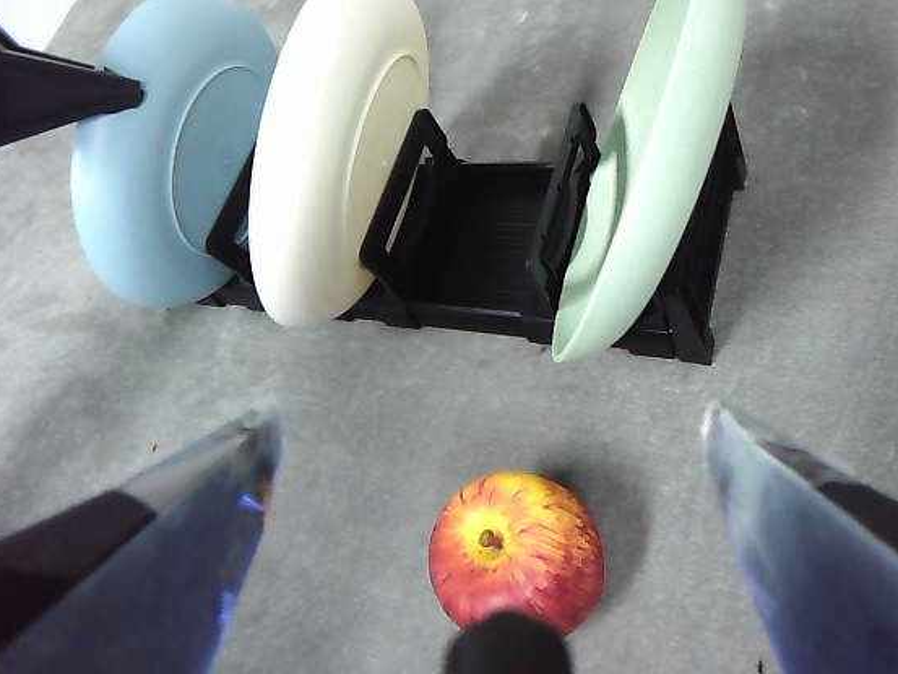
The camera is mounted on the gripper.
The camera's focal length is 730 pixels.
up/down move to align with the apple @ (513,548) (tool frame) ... down: 136 millimetres
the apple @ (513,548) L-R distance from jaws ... right: 7 millimetres
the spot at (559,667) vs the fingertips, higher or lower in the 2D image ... lower
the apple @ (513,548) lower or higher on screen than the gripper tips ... lower
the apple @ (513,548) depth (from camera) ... 297 millimetres
